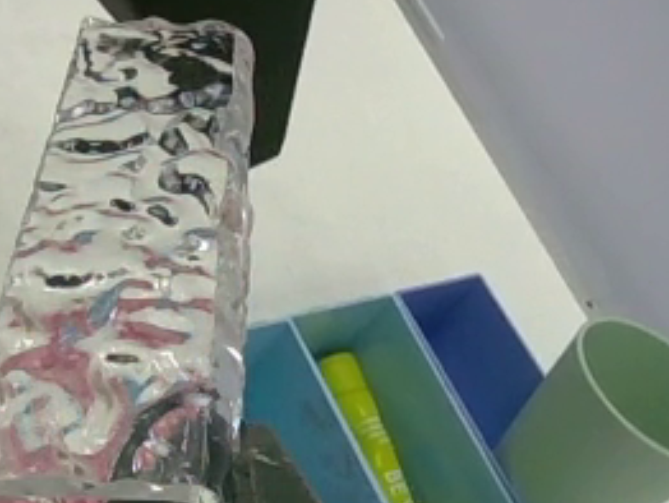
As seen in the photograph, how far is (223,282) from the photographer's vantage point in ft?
0.435

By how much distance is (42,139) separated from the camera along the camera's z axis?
56.9 cm

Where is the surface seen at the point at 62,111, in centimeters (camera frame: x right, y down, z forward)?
(-4.1, -2.1, 15.0)

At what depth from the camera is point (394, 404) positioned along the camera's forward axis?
53.6 cm

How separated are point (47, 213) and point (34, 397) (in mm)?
31

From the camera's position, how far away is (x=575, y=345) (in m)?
0.472

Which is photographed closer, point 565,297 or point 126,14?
point 126,14

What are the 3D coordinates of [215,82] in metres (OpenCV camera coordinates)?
(-0.019, -0.026, 0.159)

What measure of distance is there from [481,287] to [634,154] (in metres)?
0.241

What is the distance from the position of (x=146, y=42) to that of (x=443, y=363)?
46.3 centimetres

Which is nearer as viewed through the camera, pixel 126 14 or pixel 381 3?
pixel 126 14

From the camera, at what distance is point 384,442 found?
526mm

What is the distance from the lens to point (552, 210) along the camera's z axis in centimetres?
81.1

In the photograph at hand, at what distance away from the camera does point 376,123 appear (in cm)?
74.7

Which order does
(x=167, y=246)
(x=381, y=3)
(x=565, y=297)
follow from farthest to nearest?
1. (x=381, y=3)
2. (x=565, y=297)
3. (x=167, y=246)

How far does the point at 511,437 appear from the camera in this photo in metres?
0.504

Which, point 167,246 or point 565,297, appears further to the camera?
point 565,297

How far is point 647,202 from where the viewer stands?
759 mm

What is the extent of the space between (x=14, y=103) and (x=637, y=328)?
36.1 centimetres

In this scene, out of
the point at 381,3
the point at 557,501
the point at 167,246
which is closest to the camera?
the point at 167,246

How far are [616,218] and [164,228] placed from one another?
0.684m

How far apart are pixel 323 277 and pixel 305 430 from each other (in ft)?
0.519

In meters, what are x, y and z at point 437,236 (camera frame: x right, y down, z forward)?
(0.070, -0.010, 0.707)
